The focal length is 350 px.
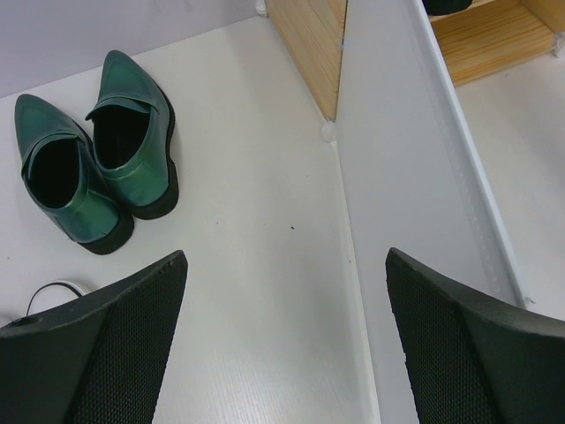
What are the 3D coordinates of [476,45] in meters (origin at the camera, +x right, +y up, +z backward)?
(0.307, 0.273, -0.556)

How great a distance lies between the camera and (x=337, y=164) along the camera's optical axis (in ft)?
1.643

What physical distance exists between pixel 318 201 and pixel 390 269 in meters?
0.342

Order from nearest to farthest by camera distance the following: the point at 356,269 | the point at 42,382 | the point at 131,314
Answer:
1. the point at 42,382
2. the point at 131,314
3. the point at 356,269

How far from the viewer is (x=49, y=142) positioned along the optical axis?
42.9cm

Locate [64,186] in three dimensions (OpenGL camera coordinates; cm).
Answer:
(-28.5, 3.4, -43.7)

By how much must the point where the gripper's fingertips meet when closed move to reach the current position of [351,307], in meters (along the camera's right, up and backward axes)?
(0.080, -0.096, -0.272)

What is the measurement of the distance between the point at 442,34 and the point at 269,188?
39.4 centimetres

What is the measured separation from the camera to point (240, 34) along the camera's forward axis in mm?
619

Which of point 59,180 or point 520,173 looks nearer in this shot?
point 59,180

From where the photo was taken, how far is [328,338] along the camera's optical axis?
408 millimetres

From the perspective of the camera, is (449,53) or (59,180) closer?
(59,180)

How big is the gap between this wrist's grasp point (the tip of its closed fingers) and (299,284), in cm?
29.6

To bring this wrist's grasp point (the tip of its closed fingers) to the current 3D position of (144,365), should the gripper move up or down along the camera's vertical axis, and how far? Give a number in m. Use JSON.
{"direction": "down", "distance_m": 0.028}

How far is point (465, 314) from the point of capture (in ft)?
0.265

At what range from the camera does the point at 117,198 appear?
0.440 metres

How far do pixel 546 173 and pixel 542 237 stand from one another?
0.325 ft

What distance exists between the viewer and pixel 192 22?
603 millimetres

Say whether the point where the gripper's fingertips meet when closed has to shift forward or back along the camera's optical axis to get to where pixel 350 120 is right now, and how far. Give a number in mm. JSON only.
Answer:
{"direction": "forward", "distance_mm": 244}

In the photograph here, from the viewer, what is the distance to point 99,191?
1.360 ft

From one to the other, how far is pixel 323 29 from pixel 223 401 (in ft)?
1.453

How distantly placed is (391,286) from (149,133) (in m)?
0.391

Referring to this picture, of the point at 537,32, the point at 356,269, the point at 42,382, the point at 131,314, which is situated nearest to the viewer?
the point at 42,382

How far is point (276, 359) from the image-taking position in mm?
402

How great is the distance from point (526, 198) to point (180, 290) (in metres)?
0.493

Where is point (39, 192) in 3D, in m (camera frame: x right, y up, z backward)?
(-0.307, 0.026, -0.422)

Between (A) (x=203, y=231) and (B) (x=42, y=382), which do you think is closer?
(B) (x=42, y=382)
